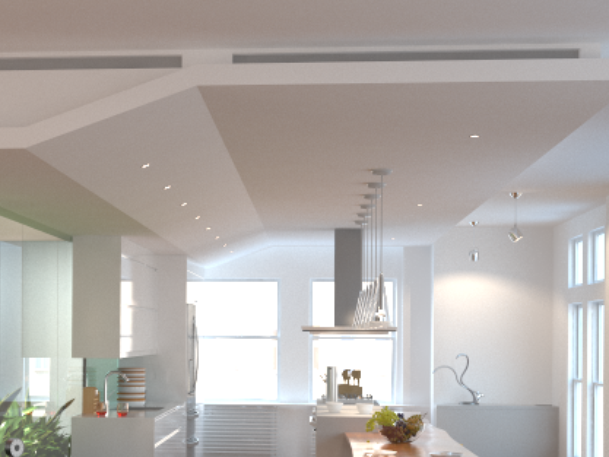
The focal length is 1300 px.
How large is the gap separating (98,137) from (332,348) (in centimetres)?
982

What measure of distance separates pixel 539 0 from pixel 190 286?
859cm

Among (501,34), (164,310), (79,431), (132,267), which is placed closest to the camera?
(501,34)

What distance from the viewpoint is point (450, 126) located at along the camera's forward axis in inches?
261

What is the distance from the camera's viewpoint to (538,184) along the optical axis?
10.7 meters

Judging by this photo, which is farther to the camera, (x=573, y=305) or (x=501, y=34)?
(x=573, y=305)

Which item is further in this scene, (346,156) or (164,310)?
(164,310)

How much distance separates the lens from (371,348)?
15384 mm

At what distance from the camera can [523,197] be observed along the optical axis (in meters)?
11.7

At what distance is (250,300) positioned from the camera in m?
15.5

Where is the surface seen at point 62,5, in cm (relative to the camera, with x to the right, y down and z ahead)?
(-91, -84, 486)

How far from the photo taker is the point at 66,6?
4.88 m

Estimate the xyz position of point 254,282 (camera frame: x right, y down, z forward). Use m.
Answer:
(-0.60, 0.65, 15.50)

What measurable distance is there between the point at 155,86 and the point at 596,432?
27.6 feet

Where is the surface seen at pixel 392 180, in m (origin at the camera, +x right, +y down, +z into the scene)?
(0.58, -0.32, 8.85)

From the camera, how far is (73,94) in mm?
5631

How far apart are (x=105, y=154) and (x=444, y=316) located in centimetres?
900

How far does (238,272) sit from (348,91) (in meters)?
9.82

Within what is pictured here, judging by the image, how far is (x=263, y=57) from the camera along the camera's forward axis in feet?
18.6

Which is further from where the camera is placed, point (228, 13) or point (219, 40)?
point (219, 40)

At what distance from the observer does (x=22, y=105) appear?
222 inches

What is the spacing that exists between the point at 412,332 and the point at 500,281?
1.18 meters

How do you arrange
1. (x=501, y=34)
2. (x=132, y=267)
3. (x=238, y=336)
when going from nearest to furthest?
(x=501, y=34), (x=132, y=267), (x=238, y=336)
